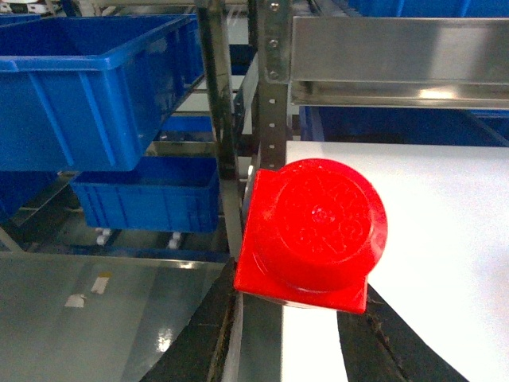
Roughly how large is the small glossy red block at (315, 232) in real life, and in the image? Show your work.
Physical span ≈ 3.5 cm
Edge pixels: (301, 305), (330, 161)
Span in pixels = √((330 − 301)² + (305 − 161)²) = 147 px
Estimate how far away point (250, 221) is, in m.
0.075
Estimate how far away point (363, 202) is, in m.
0.069
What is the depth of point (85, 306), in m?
1.083
